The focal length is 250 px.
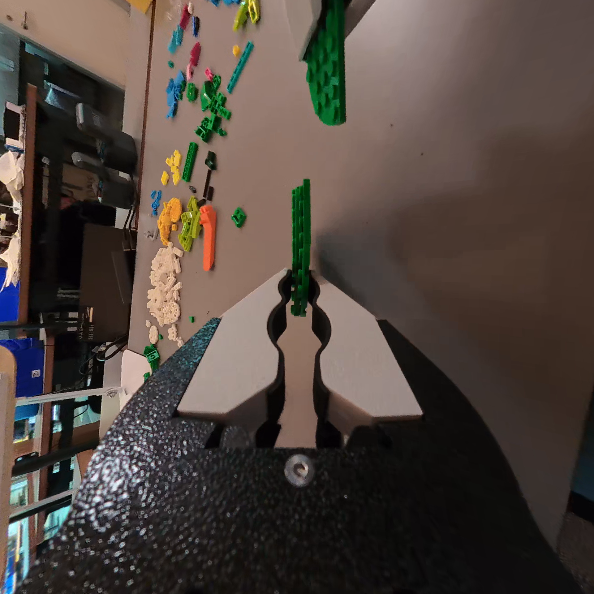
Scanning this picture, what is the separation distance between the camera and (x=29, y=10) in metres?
2.54

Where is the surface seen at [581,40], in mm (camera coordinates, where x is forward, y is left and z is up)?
(98, -112, 101)

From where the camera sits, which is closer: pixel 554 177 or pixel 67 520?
pixel 67 520

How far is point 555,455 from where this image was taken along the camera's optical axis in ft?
0.33

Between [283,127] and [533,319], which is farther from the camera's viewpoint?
[283,127]

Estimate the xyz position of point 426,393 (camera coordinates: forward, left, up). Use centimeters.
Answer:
(6.9, -3.6, -2.7)

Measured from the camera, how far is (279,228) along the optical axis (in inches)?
8.32

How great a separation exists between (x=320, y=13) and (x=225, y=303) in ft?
0.72

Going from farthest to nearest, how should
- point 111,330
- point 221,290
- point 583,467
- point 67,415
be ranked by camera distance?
point 67,415 > point 111,330 > point 221,290 > point 583,467

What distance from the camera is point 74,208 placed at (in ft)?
4.65

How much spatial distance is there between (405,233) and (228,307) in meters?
0.18

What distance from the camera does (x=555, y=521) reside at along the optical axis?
9.8 centimetres

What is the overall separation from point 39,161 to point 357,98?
5.925ft

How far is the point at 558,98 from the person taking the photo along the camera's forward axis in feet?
0.34

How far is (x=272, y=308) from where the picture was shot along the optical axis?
101mm

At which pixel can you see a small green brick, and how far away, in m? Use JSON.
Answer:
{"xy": [238, 217], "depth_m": 0.243}

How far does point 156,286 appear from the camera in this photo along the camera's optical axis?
378mm

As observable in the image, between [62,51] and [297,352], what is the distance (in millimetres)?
4554

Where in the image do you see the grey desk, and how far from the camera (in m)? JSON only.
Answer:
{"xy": [450, 161], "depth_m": 0.128}
